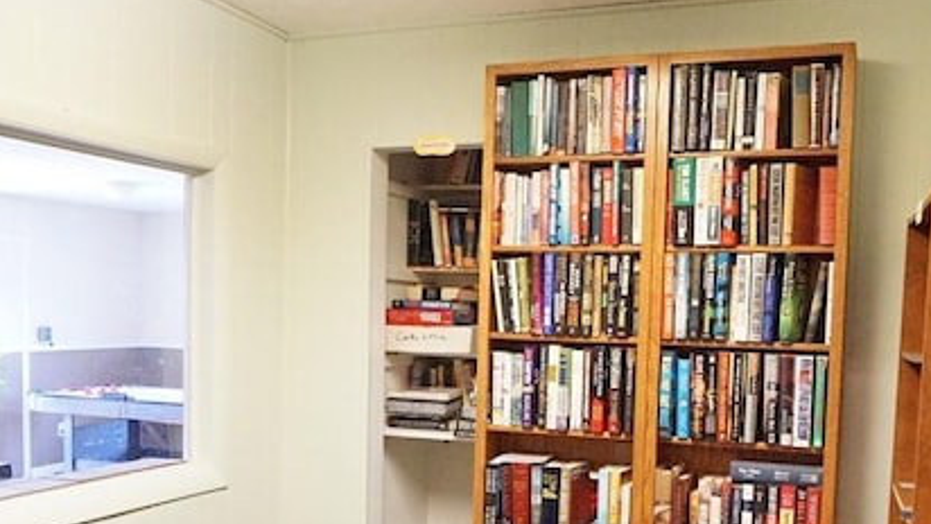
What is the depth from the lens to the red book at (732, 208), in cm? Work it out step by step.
Edge pixels: (731, 160), (731, 246)
Actual size across the line of sight ~ 23.1 cm
Size in pixels = 246 - 160 = 86 px
Focal length ~ 920 px
Distance from the camera = focal length * actual size / size in pixels = 920 * 23.1 / 86 = 247.1 cm
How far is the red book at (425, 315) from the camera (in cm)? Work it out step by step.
Edge pixels: (386, 314), (474, 314)
Actual size across the line of sight ~ 29.9 cm
Size in pixels = 474 - 386 = 88 px
Distance from the camera = focal length * actual size / size in pixels = 920 * 29.9 / 88 = 312.6 cm
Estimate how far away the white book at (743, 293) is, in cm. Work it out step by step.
Edge pixels: (746, 255), (738, 341)
Actual size across the line of sight ~ 23.3 cm
Size in pixels = sqrt((746 - 738)**2 + (341 - 255)**2) = 86 px
Distance from the camera = focal length * actual size / size in pixels = 920 * 23.3 / 86 = 249.3 cm
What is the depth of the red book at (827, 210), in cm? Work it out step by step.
Edge pixels: (828, 165), (826, 245)
Actual size across the line of sight ~ 21.0 cm
Size in pixels = sqrt((828 - 826)**2 + (245 - 165)**2) = 80 px
Distance from the camera = focal length * actual size / size in pixels = 920 * 21.0 / 80 = 241.5 cm
